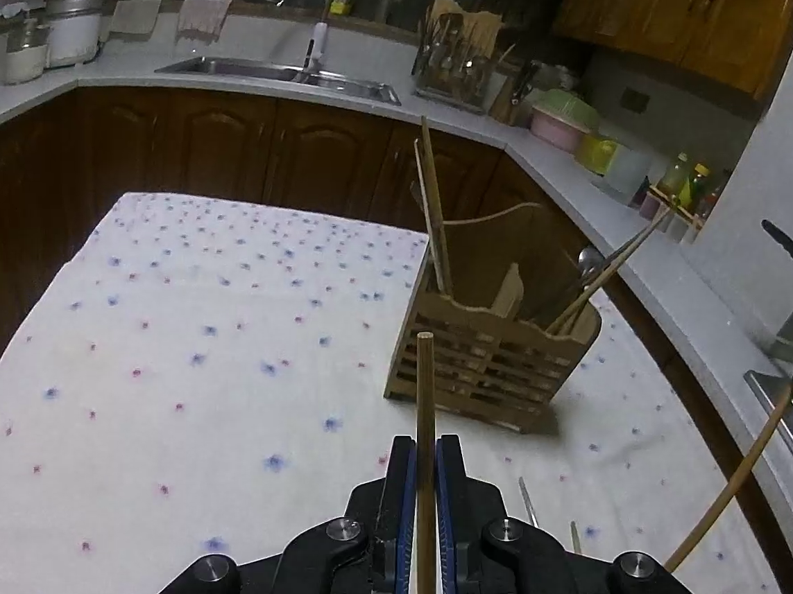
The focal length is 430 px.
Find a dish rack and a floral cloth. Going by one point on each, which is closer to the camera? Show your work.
Dish rack: pixel (501, 370), depth: about 34.9 cm
Floral cloth: pixel (184, 398), depth: about 30.3 cm
Depths: 30.3 < 34.9
Closer to the camera: floral cloth
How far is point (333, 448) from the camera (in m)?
0.32
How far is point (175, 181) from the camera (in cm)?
113.8
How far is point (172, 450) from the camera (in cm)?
26.6
